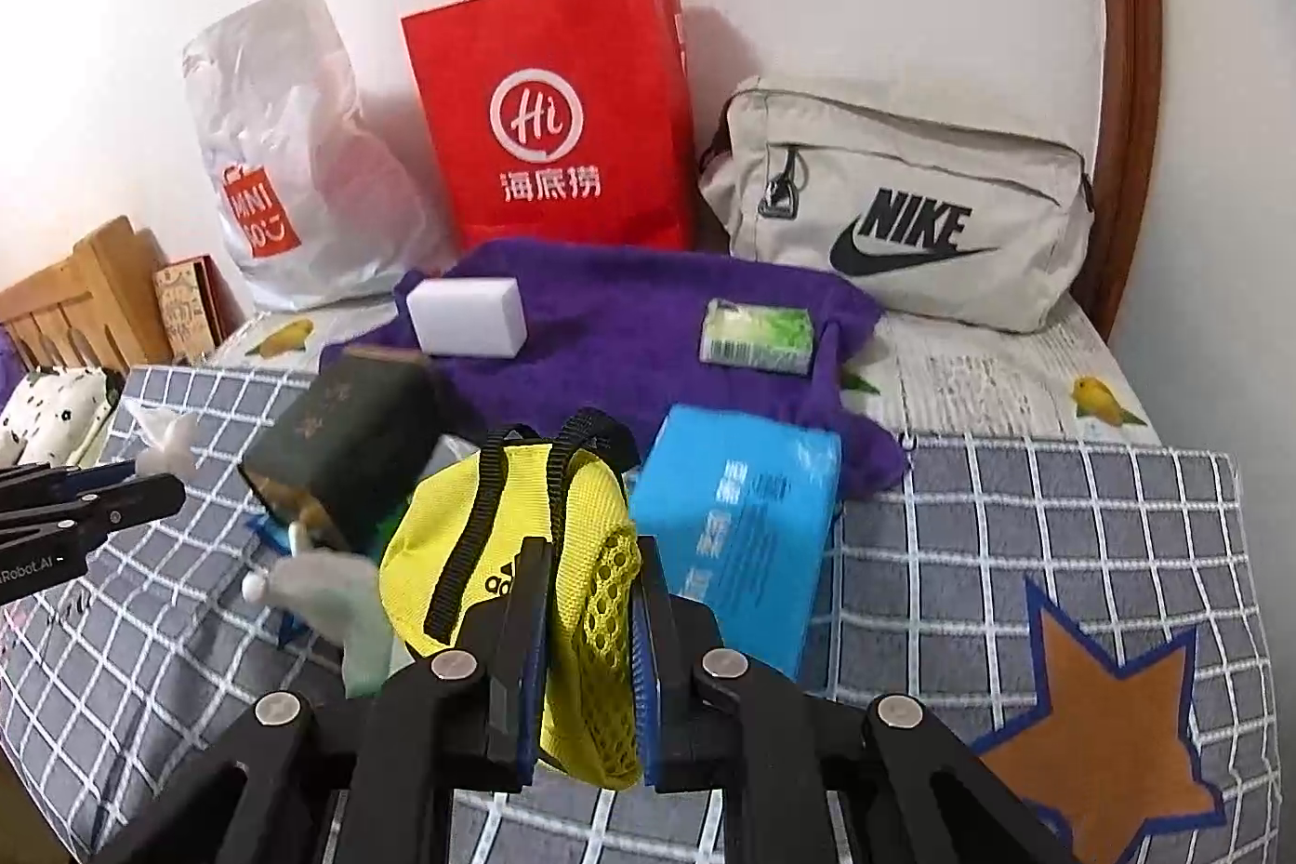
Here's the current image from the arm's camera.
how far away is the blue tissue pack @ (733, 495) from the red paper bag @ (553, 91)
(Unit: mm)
approx. 369 mm

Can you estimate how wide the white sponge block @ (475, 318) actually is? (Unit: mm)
approx. 57 mm

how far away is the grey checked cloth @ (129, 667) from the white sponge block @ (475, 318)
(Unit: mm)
approx. 344 mm

